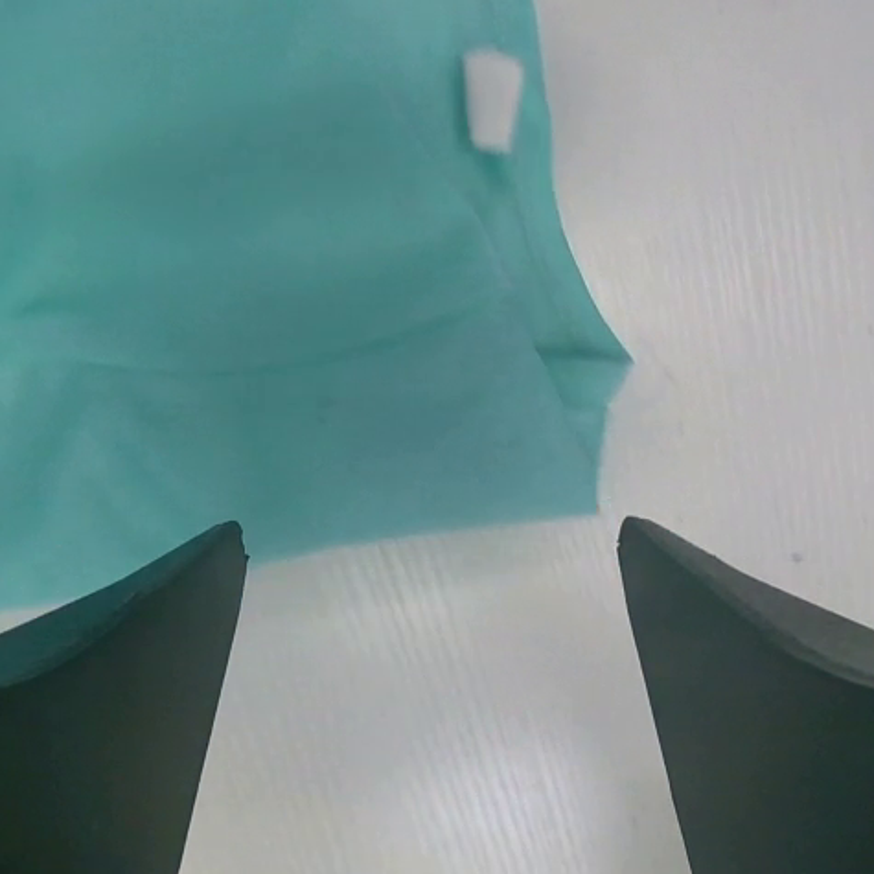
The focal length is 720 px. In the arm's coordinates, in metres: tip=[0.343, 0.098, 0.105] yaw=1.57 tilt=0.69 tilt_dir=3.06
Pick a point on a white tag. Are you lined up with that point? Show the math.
White tag: pixel (490, 96)
Where the gripper would land if lowered straight down: (415, 450)
Offset right in the picture ≈ 0.024 m
Offset up in the picture ≈ 0.110 m
Picture right, in the arm's axes = (cos(yaw), sin(yaw)) = (cos(1.57), sin(1.57)) = (0.001, 1.000)
Picture up, in the arm's axes = (-sin(yaw), cos(yaw)) = (-1.000, 0.001)
Move = offset right * picture right + offset up * picture up = 0.024 * (0.001, 1.000) + 0.110 * (-1.000, 0.001) = (-0.110, 0.024) m
Goal = tip + move = (0.343, 0.098) + (-0.110, 0.024) = (0.233, 0.122) m
Length of the move = sqrt((-0.110)^2 + 0.024^2) = 0.113 m
Lined up (within 0.02 m)? 0.113 >= 0.02, so no
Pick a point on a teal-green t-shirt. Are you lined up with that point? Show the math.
Teal-green t-shirt: pixel (214, 276)
Where the gripper would land if lowered straight down: (415, 450)
Offset right in the picture ≈ -0.062 m
Offset up in the picture ≈ 0.057 m
Picture right, in the arm's axes = (cos(yaw), sin(yaw)) = (cos(1.57), sin(1.57)) = (0.001, 1.000)
Picture up, in the arm's axes = (-sin(yaw), cos(yaw)) = (-1.000, 0.001)
Move = offset right * picture right + offset up * picture up = -0.062 * (0.001, 1.000) + 0.057 * (-1.000, 0.001) = (-0.057, -0.062) m
Goal = tip + move = (0.343, 0.098) + (-0.057, -0.062) = (0.286, 0.036) m
Length of the move = sqrt((-0.057)^2 + (-0.062)^2) = 0.084 m
Lined up (within 0.02 m)? 0.084 >= 0.02, so no
